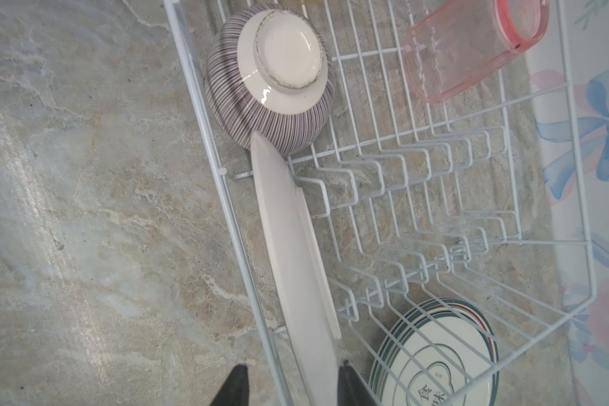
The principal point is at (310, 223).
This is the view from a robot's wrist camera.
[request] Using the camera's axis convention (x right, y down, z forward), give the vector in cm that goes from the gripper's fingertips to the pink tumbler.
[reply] (16.0, -20.7, 12.4)
